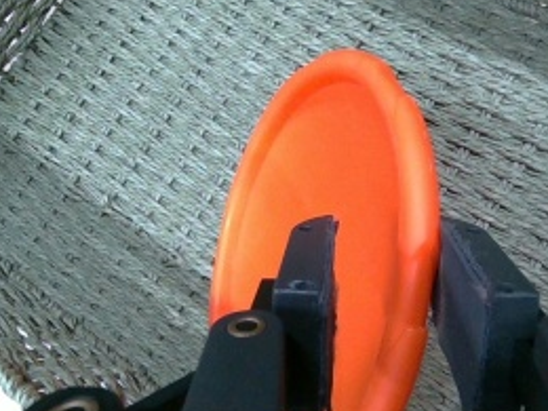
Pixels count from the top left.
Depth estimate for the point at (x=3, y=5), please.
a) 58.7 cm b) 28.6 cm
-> b) 28.6 cm
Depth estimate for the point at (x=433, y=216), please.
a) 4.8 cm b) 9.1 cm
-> b) 9.1 cm
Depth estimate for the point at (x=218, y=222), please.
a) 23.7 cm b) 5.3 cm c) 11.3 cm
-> a) 23.7 cm
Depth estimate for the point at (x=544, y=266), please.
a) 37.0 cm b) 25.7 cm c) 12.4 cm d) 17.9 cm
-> d) 17.9 cm
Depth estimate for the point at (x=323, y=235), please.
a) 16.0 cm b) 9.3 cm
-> b) 9.3 cm
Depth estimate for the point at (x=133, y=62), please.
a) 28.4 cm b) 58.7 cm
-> a) 28.4 cm
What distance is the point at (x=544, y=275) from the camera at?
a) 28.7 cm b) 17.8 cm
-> b) 17.8 cm
